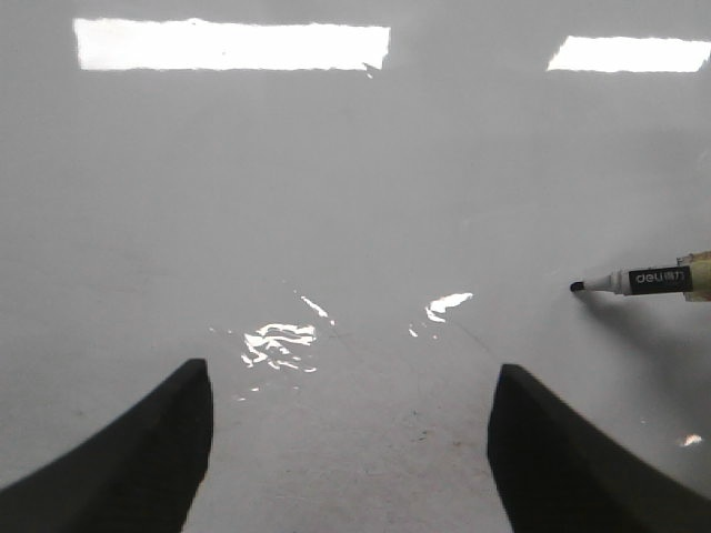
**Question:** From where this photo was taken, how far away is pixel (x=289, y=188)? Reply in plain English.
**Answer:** In camera coordinates, pixel (x=289, y=188) has a depth of 9.8in.

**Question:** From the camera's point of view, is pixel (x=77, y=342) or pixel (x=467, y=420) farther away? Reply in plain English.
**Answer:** Between pixel (x=467, y=420) and pixel (x=77, y=342), the more distant from the lens is pixel (x=467, y=420).

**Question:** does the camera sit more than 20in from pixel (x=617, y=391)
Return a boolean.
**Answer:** False

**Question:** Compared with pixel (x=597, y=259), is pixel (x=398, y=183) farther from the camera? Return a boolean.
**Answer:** False

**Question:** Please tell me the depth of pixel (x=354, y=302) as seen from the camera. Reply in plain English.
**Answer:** Pixel (x=354, y=302) lies at roughly 10.1in from the camera.

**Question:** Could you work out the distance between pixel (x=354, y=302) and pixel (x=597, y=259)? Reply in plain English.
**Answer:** The Euclidean distance from pixel (x=354, y=302) to pixel (x=597, y=259) measures 6.3in.

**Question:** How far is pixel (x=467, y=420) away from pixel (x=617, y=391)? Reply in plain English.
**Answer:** Pixel (x=467, y=420) and pixel (x=617, y=391) sit about 4.1in from each other.

